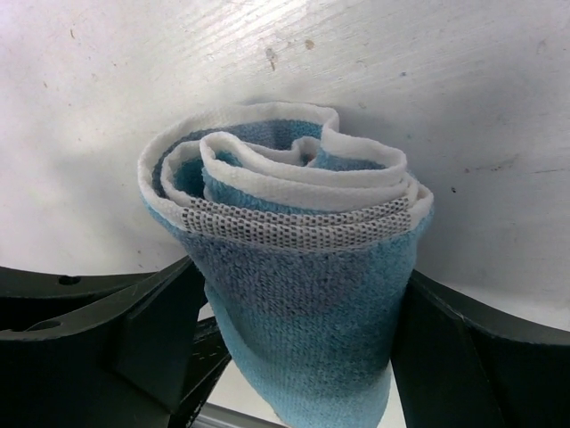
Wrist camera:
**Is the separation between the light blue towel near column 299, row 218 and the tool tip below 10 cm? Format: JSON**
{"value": true}

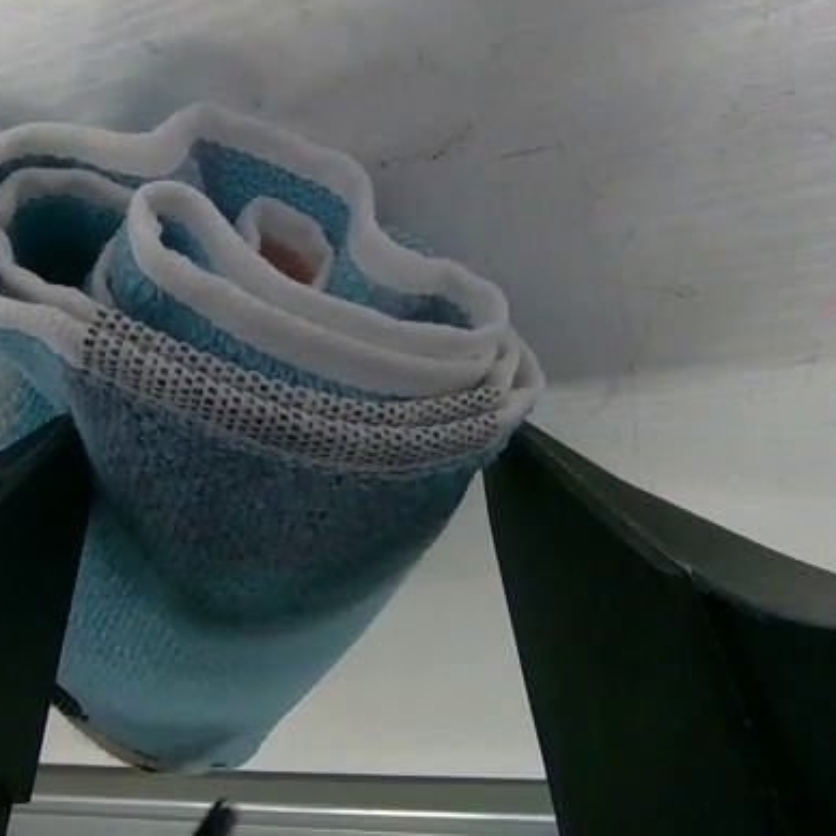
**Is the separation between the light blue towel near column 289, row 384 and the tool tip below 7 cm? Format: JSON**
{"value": true}

